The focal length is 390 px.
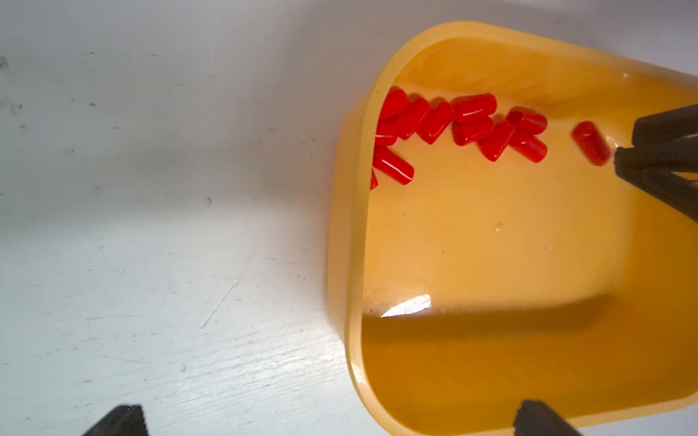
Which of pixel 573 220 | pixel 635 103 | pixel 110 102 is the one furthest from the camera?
pixel 573 220

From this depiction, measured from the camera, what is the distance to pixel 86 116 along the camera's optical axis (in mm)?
163

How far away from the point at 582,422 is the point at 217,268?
194 millimetres

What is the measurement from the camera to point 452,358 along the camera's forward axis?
0.726 ft

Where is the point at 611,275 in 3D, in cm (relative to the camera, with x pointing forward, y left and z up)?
(28.1, -18.3, -3.7)

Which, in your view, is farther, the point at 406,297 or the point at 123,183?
the point at 406,297

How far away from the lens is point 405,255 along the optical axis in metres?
0.22

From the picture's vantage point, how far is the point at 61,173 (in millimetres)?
162

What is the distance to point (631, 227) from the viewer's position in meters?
0.28

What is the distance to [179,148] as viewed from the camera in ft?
0.58

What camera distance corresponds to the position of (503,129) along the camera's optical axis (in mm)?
232

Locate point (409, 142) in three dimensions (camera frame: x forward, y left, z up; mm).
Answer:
(217, -33, 40)

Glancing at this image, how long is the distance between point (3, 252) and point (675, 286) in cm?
36.7

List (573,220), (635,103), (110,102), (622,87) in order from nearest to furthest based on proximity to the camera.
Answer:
(110,102) < (622,87) < (635,103) < (573,220)

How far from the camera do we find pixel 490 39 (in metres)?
0.16

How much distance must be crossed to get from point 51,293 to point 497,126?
24.3 cm

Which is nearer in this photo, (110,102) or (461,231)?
(110,102)

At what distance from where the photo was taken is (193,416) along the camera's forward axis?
19.2 cm

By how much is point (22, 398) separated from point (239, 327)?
0.09 meters

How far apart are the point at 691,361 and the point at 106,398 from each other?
1.055 feet

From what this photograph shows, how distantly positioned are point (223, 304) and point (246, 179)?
0.194 ft

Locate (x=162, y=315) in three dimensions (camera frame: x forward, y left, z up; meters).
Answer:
(0.182, 0.089, -0.043)
